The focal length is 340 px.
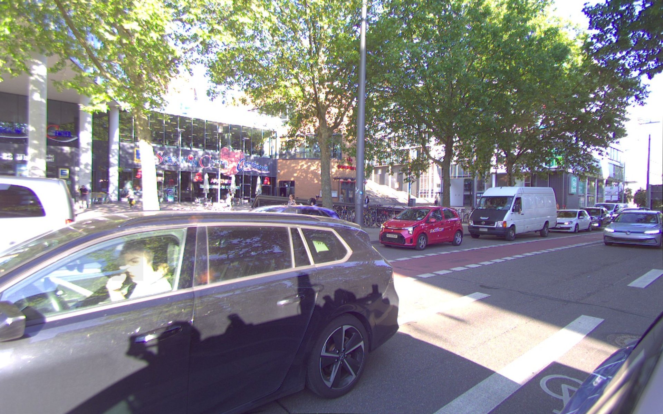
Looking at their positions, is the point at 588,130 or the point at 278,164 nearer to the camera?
the point at 588,130

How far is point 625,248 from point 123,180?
4032cm

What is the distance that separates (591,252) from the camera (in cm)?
1129

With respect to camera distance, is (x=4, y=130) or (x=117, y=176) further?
(x=117, y=176)

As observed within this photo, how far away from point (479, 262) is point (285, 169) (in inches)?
1518

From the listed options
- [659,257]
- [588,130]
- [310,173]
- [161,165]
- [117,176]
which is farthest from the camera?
[310,173]

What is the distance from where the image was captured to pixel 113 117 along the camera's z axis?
3402cm

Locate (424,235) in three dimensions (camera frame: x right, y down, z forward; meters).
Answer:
(3.28, 1.06, 11.60)

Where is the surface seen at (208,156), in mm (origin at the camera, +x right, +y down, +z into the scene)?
(-14162, -5359, 40870)

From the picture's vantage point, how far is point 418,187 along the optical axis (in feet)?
243

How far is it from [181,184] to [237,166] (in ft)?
23.4

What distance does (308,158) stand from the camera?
45074 millimetres

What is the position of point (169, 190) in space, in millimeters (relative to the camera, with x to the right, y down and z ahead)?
(-17777, -1297, 38530)

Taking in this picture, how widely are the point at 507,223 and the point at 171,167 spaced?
34.8m

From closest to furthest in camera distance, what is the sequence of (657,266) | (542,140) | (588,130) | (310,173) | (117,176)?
(657,266)
(588,130)
(542,140)
(117,176)
(310,173)

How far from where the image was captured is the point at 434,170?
2803 inches

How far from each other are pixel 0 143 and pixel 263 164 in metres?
25.3

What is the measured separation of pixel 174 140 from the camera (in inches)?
1576

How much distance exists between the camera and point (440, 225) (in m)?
12.2

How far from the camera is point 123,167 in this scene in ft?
117

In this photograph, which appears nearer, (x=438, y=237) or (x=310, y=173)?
(x=438, y=237)

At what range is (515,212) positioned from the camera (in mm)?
15469

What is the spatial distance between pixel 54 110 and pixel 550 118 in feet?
161
